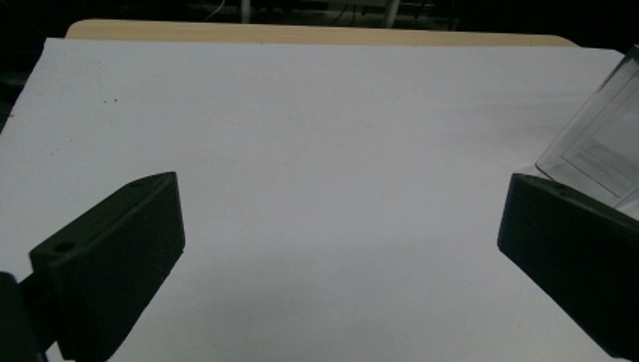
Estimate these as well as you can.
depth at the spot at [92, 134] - 23.2 cm
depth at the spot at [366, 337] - 16.7 cm
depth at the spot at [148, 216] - 7.3 cm
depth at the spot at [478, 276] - 20.2 cm
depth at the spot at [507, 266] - 21.1 cm
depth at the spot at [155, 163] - 22.3 cm
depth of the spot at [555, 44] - 56.7 cm
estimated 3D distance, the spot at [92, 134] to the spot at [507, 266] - 29.9 cm
